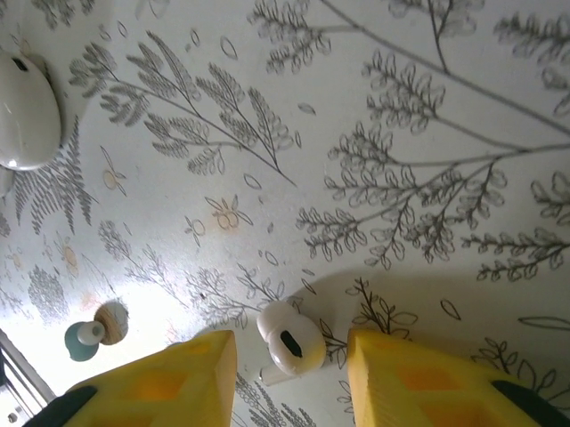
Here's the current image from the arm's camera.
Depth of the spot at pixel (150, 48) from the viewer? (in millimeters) Depth: 111 mm.
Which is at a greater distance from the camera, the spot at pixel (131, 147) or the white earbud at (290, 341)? The spot at pixel (131, 147) is the farther one.
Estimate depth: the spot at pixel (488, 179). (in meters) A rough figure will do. I'd estimate 0.07 m.
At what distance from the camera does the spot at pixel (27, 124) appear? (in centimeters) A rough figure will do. Its depth is about 14 cm.
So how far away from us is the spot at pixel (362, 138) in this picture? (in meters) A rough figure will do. It's about 0.08 m away.
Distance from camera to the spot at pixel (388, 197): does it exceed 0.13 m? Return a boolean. false
